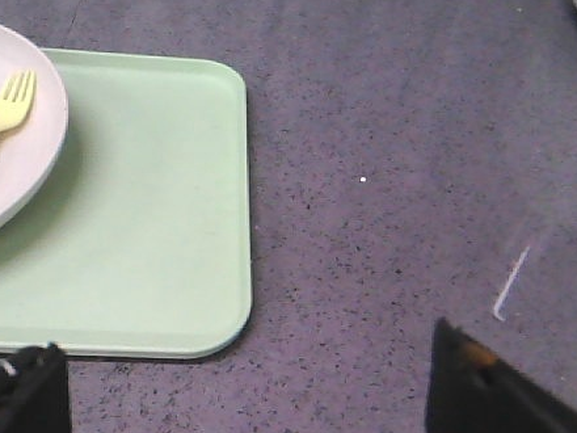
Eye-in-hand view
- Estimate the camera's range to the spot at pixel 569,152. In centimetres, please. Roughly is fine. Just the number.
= 49
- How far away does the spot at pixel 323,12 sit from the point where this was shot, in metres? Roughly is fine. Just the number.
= 0.59
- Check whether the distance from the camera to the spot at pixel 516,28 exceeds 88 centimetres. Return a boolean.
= false
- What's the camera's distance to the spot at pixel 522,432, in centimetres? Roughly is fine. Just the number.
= 8
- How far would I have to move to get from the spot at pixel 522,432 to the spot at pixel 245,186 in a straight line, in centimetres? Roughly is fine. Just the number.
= 32
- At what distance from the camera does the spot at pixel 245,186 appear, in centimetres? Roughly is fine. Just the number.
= 40
